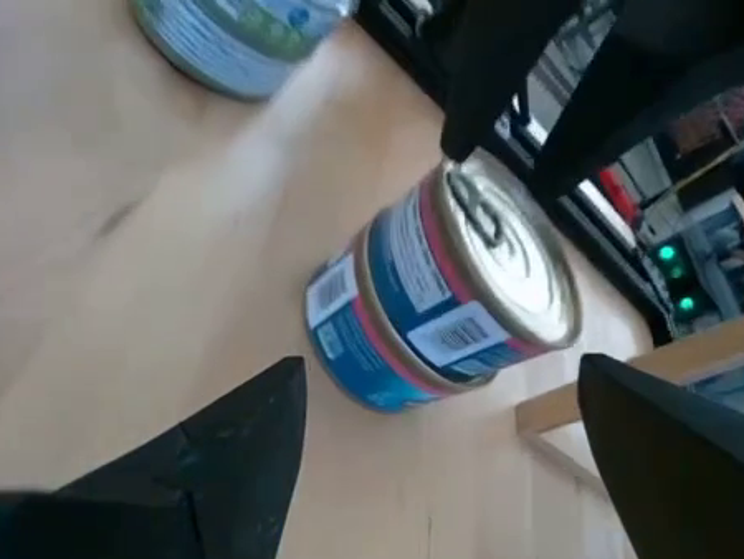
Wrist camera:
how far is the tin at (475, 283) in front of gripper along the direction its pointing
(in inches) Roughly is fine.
Around 3 inches to go.
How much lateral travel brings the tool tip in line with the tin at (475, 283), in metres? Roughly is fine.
My estimate is 0.02 metres to the right.
